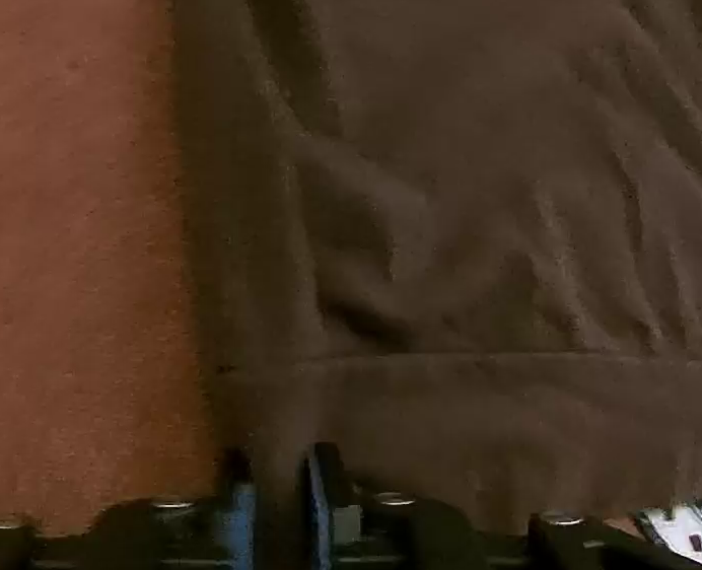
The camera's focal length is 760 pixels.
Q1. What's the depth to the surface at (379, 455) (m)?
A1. about 0.177 m

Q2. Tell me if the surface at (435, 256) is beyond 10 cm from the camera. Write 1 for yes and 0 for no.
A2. 1

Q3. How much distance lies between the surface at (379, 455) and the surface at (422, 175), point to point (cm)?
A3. about 8.1 cm

